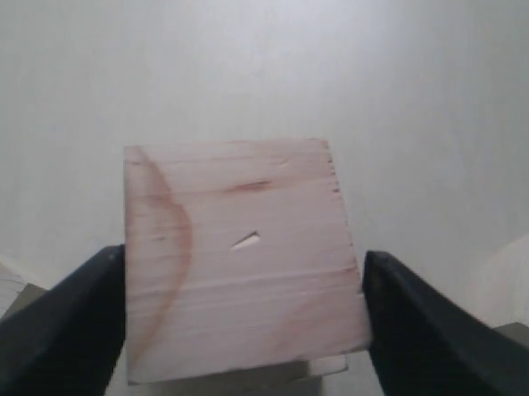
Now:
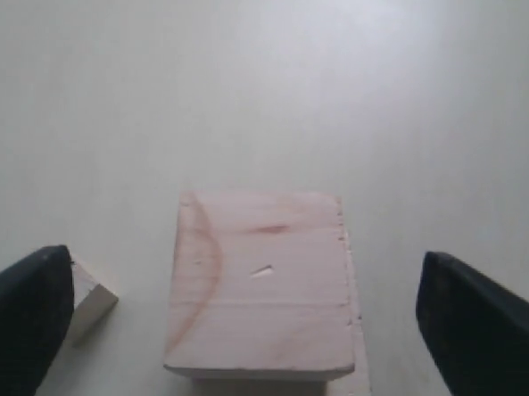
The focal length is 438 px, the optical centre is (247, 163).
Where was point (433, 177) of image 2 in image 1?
[388, 120]
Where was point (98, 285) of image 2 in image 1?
[28, 285]
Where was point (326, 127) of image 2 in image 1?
[271, 82]
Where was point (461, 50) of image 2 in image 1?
out of view
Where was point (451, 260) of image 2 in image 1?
on the gripper
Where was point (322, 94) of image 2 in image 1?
[263, 48]
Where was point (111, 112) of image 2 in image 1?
[31, 95]
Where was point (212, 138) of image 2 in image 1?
[150, 109]
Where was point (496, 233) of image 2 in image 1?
[458, 168]
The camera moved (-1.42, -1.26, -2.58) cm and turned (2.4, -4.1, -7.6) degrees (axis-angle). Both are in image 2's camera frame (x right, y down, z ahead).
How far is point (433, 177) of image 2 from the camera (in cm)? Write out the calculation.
Match in image 1: (388, 120)
Lens distortion: small
Without the rotation = (388, 120) rotated by (-2.4, 4.1, 7.6) degrees = (426, 159)
Shift in y = 159 - 177 = -18 px
Pixels from centre = 159 - 163 = -4 px
Depth = (focal length * move down - pixels from centre * move ahead) / shift = (438 * (-1.26) - (-4) * (-2.58)) / (-18) = (-551.88 - 10.32) / (-18) = -562.2 / (-18) = 31.2 cm
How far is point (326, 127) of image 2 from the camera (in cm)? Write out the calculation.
Match in image 1: (271, 82)
Lens distortion: small
Without the rotation = (271, 82) rotated by (-2.4, 4.1, 7.6) degrees = (312, 106)
Shift in y = 106 - 127 = -21 px
Pixels from centre = 106 - 163 = -57 px
Depth = (focal length * move down - pixels from centre * move ahead) / shift = (438 * (-1.26) - (-57) * (-2.58)) / (-21) = (-551.88 - 147.06) / (-21) = -698.94 / (-21) = 33.3 cm
